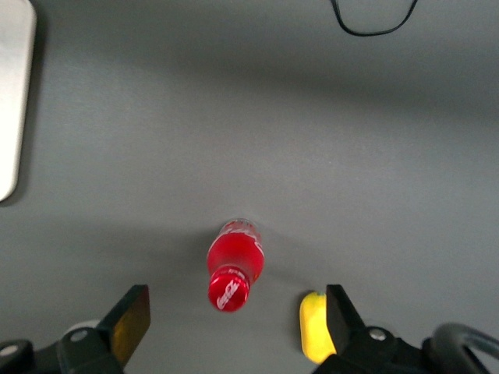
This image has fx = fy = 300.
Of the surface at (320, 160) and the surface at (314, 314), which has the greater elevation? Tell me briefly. The surface at (314, 314) is higher.
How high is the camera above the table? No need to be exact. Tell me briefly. It's 38cm up.
